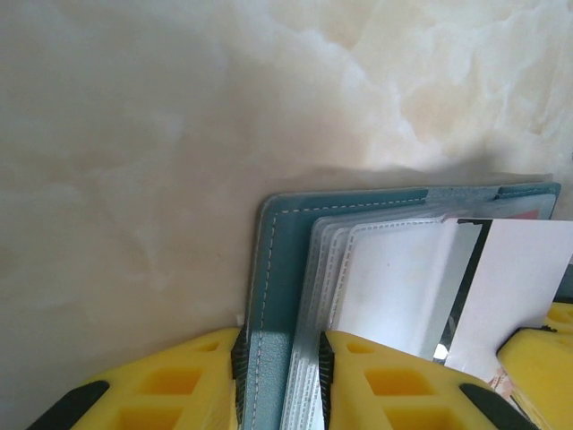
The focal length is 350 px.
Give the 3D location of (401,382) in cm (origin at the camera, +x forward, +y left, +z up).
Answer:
(7.0, -2.4, -3.3)

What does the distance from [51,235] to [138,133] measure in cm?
2.3

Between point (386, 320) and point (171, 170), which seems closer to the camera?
point (171, 170)

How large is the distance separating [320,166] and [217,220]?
0.096 ft

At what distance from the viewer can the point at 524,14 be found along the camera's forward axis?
10.9cm

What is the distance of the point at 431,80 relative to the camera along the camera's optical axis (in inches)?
3.84

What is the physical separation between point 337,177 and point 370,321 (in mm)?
44

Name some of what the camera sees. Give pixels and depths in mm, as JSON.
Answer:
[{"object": "open card holder", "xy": [271, 269], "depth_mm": 86}, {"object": "whitish card", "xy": [524, 269], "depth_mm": 115}]

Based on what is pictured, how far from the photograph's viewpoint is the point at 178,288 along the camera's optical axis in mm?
79

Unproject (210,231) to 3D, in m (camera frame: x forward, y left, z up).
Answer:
(0.078, 0.015, -0.003)

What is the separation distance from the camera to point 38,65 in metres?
0.052

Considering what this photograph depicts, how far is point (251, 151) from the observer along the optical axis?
7.6cm

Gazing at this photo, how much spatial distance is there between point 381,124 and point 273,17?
0.041 metres

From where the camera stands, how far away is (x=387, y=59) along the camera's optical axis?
8.6 cm

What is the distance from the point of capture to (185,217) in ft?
0.241

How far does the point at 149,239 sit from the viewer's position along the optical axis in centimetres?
7.1

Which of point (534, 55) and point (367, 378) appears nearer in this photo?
point (367, 378)

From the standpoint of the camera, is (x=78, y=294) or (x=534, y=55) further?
(x=534, y=55)
